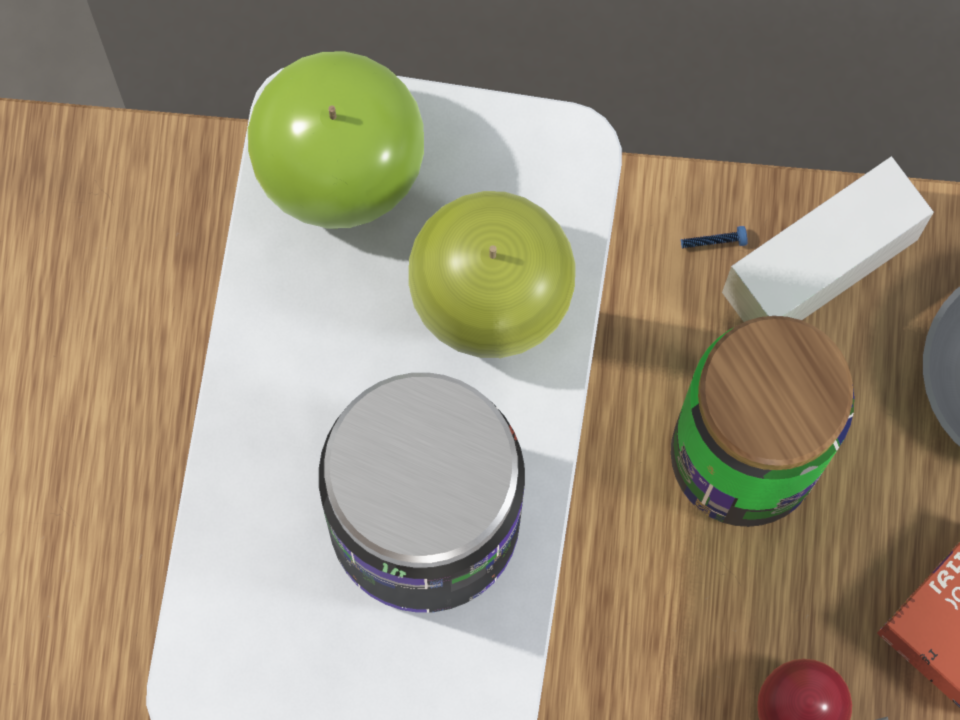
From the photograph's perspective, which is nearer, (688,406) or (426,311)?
(426,311)

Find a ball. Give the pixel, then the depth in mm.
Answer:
(804, 693), 1382 mm

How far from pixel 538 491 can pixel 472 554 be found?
107 mm

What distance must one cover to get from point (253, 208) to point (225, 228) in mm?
279

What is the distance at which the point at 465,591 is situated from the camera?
3.685 ft

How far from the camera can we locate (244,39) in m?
2.087

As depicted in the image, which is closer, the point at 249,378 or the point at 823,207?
the point at 249,378

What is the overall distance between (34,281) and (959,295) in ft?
1.429

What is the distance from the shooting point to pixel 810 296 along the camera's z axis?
55.56 inches

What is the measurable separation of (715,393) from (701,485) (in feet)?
0.318

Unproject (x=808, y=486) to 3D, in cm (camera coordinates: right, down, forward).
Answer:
(14.6, 5.6, 137.1)

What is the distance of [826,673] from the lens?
1.390 meters

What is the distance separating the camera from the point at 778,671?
1.396 m

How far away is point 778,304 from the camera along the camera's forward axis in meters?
1.410

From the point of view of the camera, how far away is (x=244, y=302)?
1.185 metres

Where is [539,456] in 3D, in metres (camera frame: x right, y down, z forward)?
(0.023, 0.037, 1.173)

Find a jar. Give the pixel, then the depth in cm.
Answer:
(761,420), 129.8 cm

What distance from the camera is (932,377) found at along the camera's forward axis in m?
1.434

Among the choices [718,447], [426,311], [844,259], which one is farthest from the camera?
[844,259]
